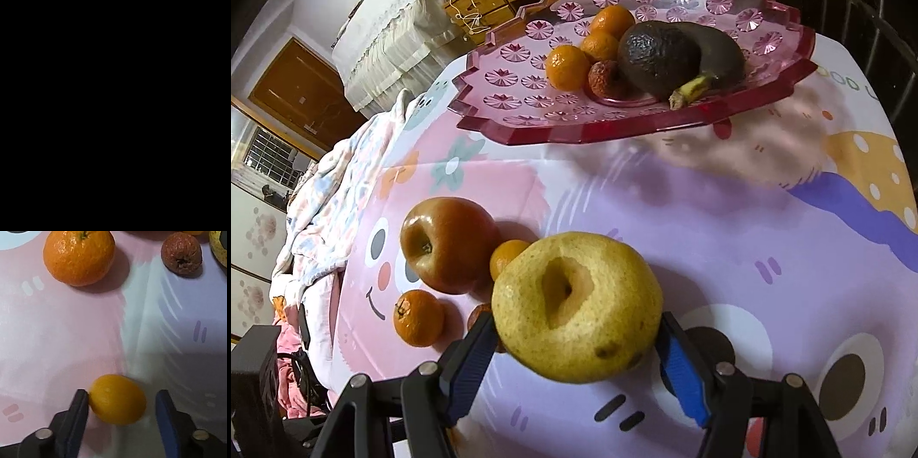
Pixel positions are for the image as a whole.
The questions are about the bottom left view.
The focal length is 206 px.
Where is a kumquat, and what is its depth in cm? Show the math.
Position in the image: (118, 399)
Endpoints: (118, 374), (118, 425)
Size in the image = 425 - 374 = 51 px
Physical size ≈ 3.1 cm
Distance = focal length × physical size / size in the image = 206 × 3.1 / 51 = 12.5 cm
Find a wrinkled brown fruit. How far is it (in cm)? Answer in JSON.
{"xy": [182, 252], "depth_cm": 12.5}
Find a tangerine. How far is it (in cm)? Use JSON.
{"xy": [79, 252], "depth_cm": 10.1}
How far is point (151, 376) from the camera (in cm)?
14.4
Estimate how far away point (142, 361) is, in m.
0.143
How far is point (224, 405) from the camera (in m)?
0.157
